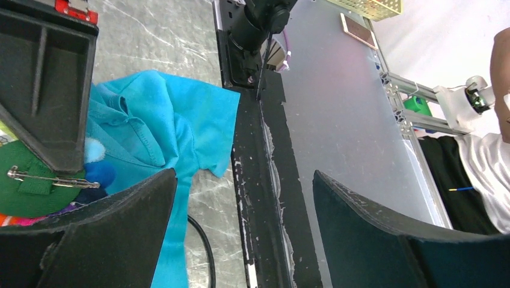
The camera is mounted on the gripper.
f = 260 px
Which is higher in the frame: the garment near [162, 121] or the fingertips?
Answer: the garment near [162, 121]
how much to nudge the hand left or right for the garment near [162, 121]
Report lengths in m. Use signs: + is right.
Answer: -0.099
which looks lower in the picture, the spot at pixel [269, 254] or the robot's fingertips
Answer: the spot at pixel [269, 254]
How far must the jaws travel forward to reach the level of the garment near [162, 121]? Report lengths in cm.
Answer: 12.3
